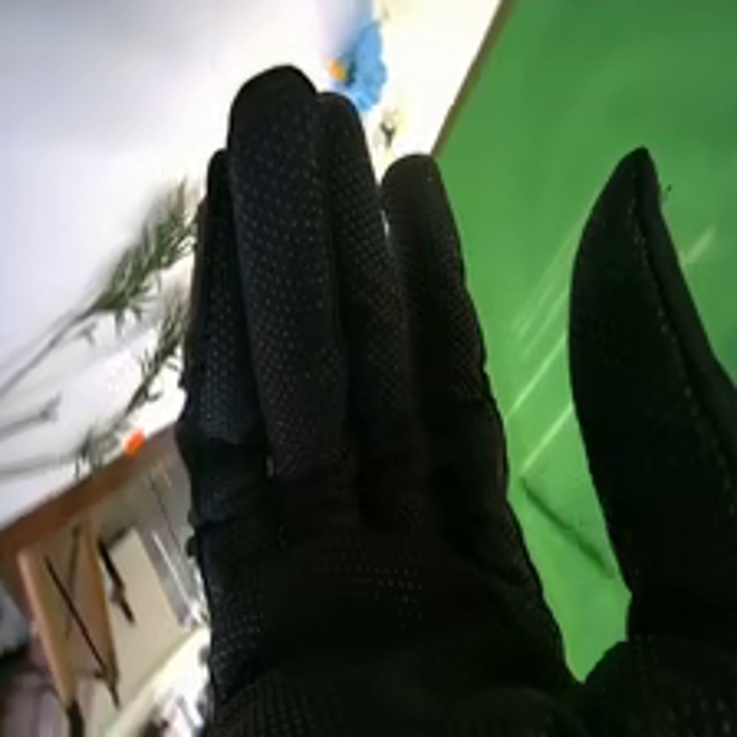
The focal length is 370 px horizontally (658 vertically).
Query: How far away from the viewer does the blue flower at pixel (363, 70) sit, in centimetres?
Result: 22.1
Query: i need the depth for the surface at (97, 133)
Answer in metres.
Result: 0.134
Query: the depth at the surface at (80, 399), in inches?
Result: 7.5
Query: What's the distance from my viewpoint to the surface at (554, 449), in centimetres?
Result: 130.4
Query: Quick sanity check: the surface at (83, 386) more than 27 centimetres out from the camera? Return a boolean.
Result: false
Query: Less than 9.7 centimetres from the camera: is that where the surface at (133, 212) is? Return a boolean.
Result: false
